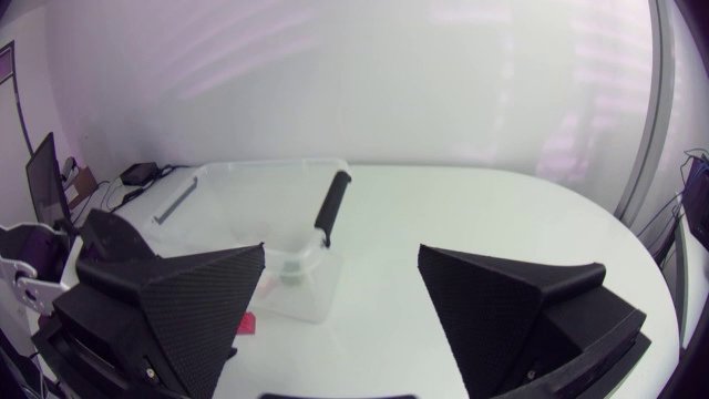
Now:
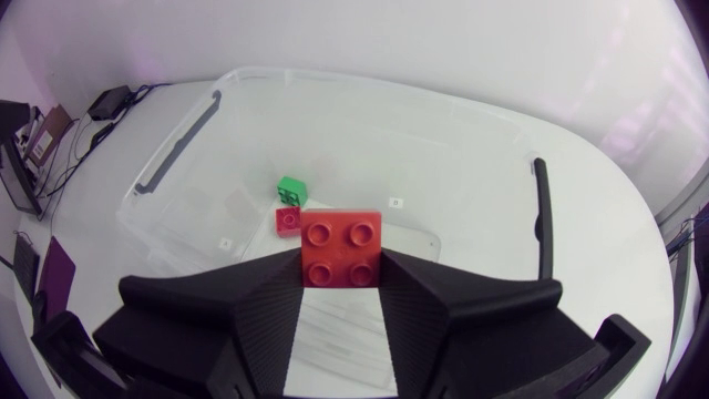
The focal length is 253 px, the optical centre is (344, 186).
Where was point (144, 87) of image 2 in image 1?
[168, 166]
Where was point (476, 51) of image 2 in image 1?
[393, 127]
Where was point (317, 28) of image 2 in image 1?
[286, 128]
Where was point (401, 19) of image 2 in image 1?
[337, 115]
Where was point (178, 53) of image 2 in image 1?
[196, 143]
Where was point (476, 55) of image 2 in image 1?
[394, 130]
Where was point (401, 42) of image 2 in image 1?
[340, 132]
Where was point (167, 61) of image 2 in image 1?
[188, 148]
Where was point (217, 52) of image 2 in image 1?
[224, 145]
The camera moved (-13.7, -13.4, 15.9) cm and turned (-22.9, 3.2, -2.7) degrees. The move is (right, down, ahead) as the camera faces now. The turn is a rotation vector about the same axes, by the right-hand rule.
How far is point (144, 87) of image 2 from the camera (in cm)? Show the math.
Match in image 1: (168, 166)
Lens distortion: too large to triangulate
Depth ≈ 58.7 cm
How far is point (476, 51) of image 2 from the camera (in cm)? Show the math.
Match in image 1: (393, 127)
Lens distortion: too large to triangulate
Depth ≈ 37.1 cm
